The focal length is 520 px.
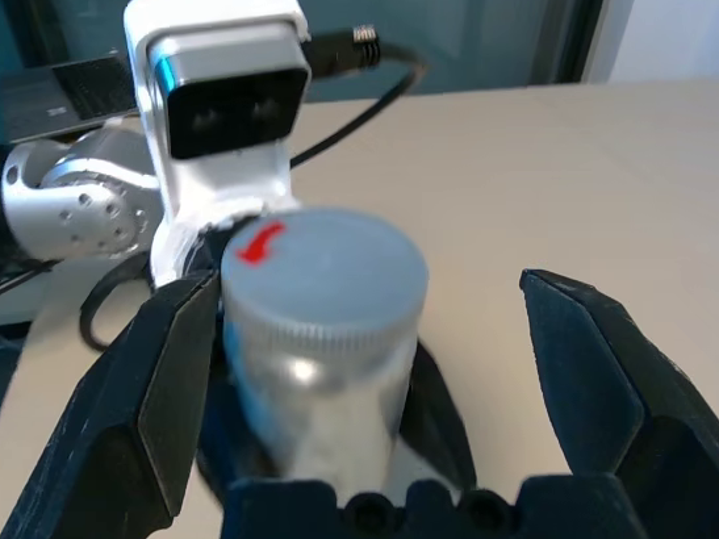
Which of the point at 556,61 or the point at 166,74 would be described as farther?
the point at 556,61

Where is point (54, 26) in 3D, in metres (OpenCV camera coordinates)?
(-0.623, -0.496, 1.000)

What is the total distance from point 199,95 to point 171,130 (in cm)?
1.7

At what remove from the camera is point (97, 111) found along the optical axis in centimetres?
62.9

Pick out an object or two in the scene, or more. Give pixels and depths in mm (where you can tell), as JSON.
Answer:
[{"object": "cap", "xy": [324, 272], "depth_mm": 131}, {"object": "bottle", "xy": [318, 377]}]

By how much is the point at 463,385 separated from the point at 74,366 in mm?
274

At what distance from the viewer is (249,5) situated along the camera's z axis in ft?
0.49

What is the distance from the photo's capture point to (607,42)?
135.3 centimetres

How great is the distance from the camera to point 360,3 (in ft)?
3.86

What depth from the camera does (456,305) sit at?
0.42m

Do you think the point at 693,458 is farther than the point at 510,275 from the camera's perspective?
No

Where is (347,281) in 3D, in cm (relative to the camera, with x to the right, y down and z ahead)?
(-0.3, 0.3, 12.9)

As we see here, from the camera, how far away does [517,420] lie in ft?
1.10

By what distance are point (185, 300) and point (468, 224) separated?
17.17 inches

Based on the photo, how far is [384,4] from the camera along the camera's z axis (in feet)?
3.91

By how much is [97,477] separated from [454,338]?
34.0 cm

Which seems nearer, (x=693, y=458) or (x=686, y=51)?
(x=693, y=458)

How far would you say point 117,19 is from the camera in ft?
3.38
